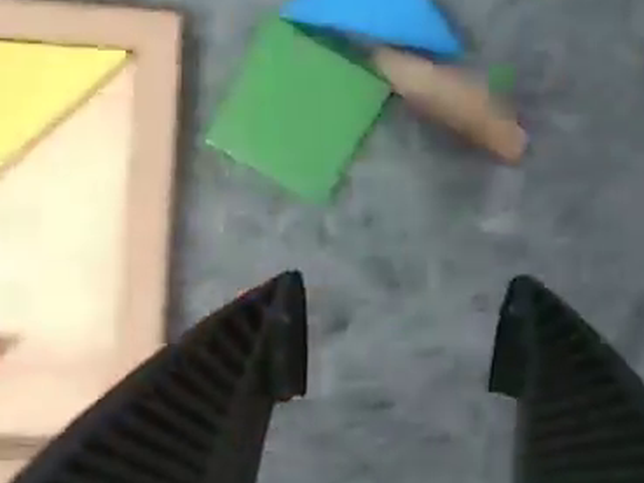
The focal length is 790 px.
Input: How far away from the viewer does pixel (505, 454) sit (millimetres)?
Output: 223 mm
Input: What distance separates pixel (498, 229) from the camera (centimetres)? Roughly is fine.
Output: 21 cm
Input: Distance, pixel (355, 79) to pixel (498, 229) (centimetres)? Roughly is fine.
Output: 6 cm
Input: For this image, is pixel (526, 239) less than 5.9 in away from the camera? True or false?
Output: false
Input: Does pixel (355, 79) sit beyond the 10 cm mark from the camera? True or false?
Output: true
